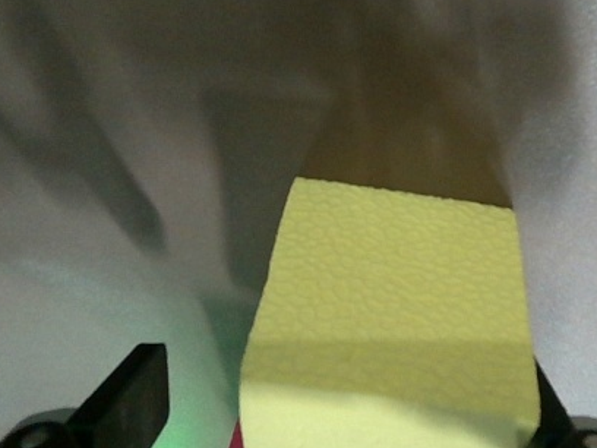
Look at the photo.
(1) Is the yellow block at <388, 375> positioned less than 30 mm from the arm's fingertips?
Options: Yes | No
Solution: No
